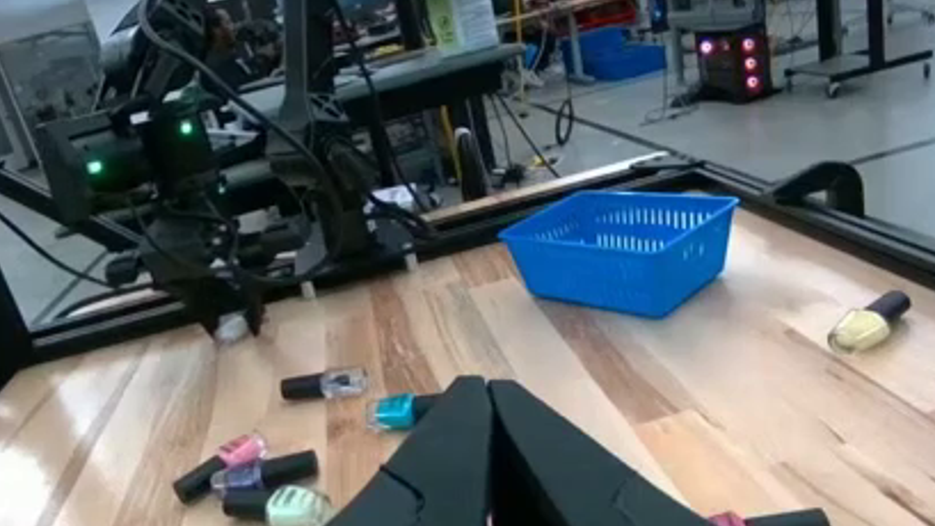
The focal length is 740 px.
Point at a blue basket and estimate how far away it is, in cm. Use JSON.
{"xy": [622, 252], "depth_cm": 50.3}
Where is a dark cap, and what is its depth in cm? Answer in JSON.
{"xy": [245, 504], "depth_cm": 41.2}
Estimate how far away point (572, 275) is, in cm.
55.2
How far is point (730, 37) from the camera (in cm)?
462.0
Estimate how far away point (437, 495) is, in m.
0.069
